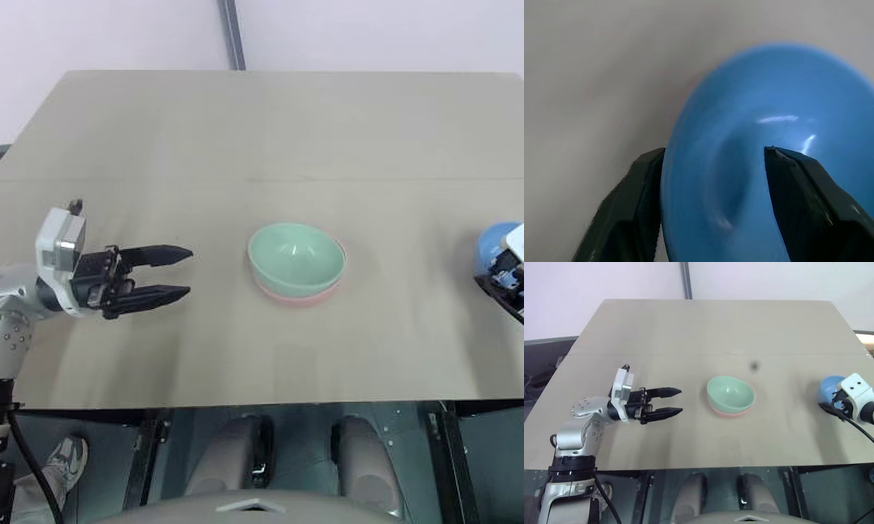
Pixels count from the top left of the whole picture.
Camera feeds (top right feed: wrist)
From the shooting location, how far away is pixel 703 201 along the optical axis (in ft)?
0.352

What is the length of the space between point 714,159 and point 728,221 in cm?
3.4

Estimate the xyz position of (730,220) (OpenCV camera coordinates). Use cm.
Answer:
(1.8, 4.8, 11.4)

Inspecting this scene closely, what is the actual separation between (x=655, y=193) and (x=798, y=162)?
5.0cm

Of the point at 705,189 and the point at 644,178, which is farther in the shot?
the point at 705,189

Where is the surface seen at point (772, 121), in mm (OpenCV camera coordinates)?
(44, -5, 125)

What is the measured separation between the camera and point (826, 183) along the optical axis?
0.209 ft

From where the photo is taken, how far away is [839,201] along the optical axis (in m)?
0.058

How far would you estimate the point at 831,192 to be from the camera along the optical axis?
61 millimetres

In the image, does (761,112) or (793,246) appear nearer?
(793,246)

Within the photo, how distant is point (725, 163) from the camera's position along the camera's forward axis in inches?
4.56

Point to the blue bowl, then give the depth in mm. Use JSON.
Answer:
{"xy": [734, 158], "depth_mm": 118}

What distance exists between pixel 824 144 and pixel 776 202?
0.069 m

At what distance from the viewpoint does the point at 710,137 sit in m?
0.109

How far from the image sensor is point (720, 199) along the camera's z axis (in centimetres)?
11.2

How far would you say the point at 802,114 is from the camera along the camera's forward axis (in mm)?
126

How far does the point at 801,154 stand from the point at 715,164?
1.79 inches
